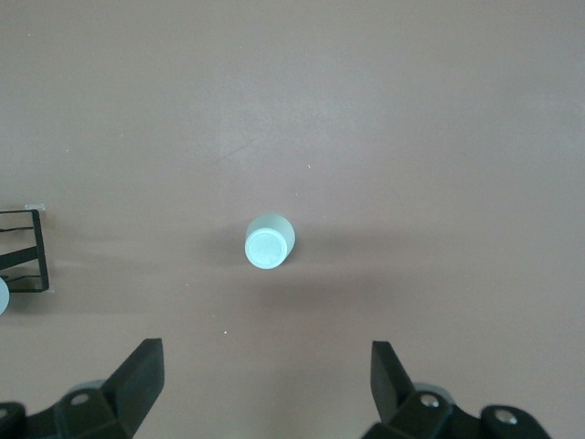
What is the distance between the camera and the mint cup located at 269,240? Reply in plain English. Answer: Approximately 468 mm.
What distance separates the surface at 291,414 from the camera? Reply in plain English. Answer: The camera is 594 mm from the surface at 291,414.
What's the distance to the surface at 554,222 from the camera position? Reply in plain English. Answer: 544 mm, roughly.
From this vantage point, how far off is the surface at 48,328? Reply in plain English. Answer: Depth: 575 mm.
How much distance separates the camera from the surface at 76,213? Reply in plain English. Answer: It's 548 mm away.
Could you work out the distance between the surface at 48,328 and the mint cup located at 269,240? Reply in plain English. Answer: Around 414 mm.
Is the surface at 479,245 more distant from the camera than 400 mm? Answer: yes
